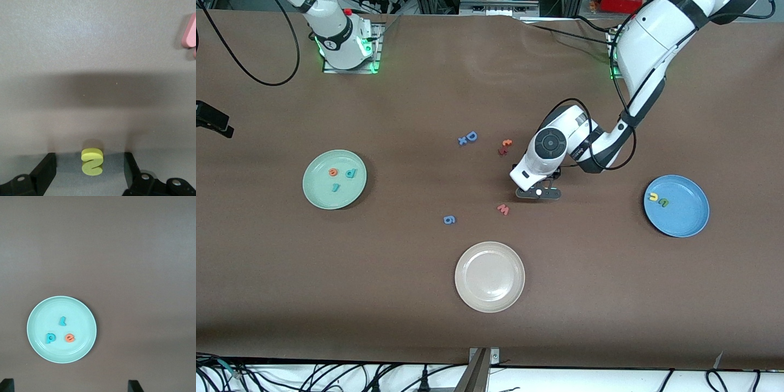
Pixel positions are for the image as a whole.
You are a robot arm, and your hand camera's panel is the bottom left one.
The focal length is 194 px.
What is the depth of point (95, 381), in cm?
60.4
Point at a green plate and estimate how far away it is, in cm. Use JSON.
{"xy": [42, 342], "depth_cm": 57.5}
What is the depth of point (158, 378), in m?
0.598
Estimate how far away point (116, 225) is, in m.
0.519
